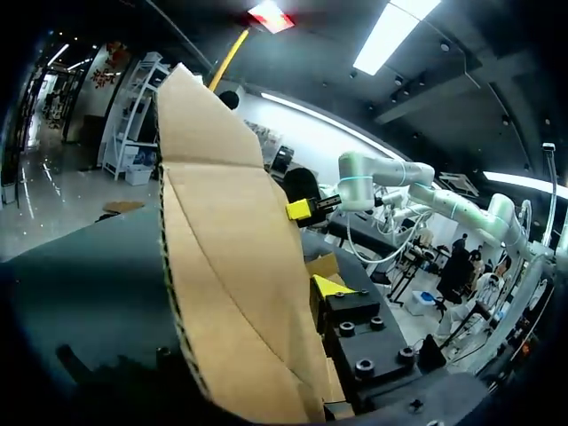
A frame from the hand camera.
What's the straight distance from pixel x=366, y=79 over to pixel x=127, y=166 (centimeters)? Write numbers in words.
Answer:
Four hundred forty-four centimetres
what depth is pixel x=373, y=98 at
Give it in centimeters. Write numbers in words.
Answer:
Three hundred forty-one centimetres
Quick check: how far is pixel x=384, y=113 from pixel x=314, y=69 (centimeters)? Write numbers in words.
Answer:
One hundred seventy-nine centimetres
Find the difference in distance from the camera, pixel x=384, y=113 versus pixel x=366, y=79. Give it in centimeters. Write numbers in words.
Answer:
Forty-eight centimetres
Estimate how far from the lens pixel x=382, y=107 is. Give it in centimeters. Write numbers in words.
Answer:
Three hundred thirty-eight centimetres
